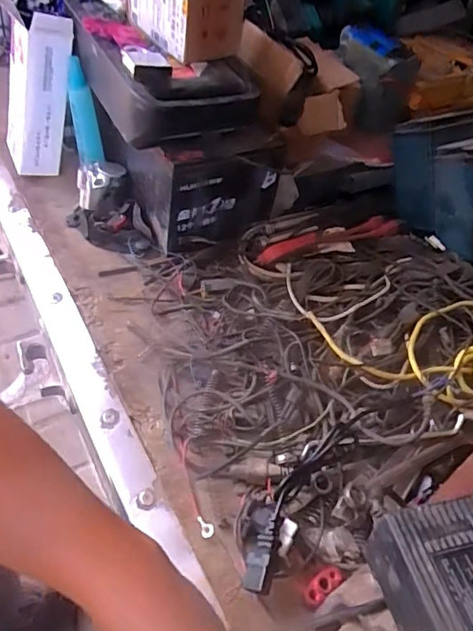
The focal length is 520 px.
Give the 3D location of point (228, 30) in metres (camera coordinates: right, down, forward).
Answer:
(-0.010, -0.366, 0.646)

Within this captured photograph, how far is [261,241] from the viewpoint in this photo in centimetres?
77.3

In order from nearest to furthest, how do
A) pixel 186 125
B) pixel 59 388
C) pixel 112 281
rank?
pixel 186 125
pixel 59 388
pixel 112 281

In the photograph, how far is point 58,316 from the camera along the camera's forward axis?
67.3 cm

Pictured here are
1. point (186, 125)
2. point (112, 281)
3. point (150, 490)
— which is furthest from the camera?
point (112, 281)

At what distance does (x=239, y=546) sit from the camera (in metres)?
0.502

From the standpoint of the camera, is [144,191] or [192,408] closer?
[192,408]

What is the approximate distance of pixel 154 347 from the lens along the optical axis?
2.098 feet

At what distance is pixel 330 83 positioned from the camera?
719 millimetres

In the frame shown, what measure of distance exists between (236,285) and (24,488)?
0.467 m

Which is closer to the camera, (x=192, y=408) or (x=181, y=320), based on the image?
(x=192, y=408)

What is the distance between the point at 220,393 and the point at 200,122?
314 millimetres

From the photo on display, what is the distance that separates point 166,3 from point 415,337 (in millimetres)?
502

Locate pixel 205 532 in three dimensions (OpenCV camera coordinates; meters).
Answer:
(-0.030, 0.205, 0.502)

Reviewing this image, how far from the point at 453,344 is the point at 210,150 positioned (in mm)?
406

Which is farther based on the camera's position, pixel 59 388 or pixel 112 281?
pixel 112 281

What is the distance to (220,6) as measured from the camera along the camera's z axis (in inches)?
23.48

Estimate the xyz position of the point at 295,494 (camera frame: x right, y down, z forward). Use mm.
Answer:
(59, 179, 527)

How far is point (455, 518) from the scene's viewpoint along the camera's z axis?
0.332 m

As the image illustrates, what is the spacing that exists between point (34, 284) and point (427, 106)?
693mm

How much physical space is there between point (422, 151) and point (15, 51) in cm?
62.4

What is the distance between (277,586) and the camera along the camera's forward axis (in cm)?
48.0

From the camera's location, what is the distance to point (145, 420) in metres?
0.581
